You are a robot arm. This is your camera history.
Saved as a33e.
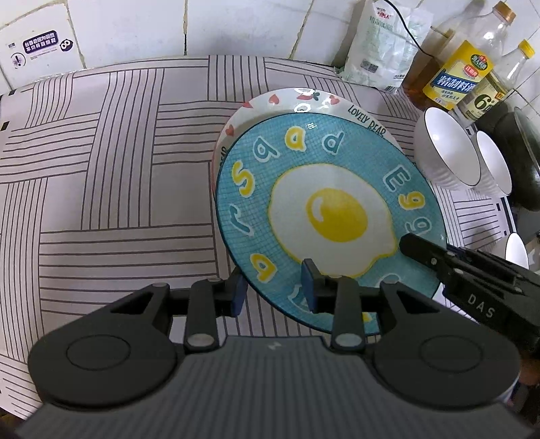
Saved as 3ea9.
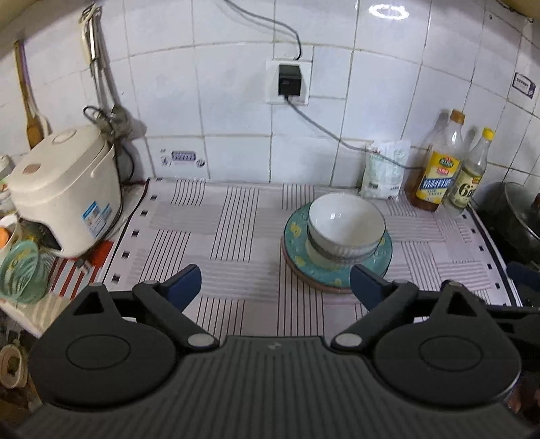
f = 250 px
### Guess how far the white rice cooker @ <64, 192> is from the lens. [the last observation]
316 mm.

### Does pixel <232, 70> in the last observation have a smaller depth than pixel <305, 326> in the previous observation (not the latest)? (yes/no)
No.

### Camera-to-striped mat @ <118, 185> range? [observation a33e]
202 mm.

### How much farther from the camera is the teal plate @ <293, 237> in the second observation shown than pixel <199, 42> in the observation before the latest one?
195 mm.

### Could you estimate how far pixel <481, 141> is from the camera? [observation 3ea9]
426 mm.

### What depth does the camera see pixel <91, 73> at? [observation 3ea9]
336 mm.

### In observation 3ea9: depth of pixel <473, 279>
422 mm.

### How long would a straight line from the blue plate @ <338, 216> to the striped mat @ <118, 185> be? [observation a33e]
196 mm.

